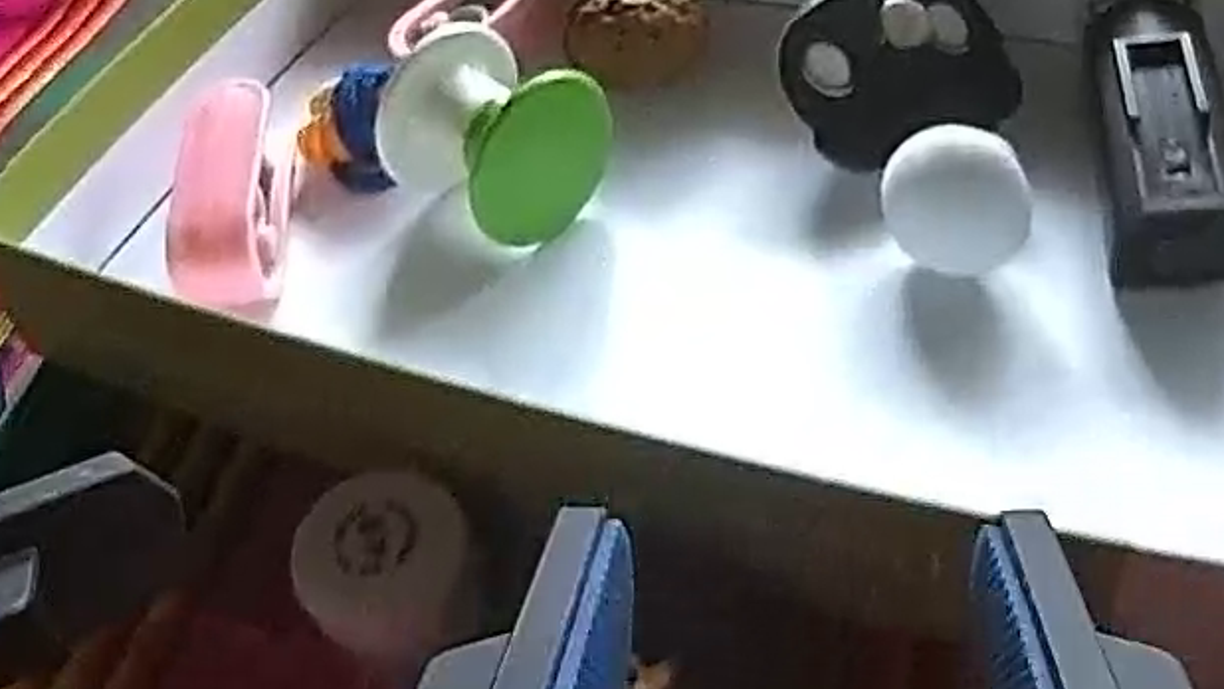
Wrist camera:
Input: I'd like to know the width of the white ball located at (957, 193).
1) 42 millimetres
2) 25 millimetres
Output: 2
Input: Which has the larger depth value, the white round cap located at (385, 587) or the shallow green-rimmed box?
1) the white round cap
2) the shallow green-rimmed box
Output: 2
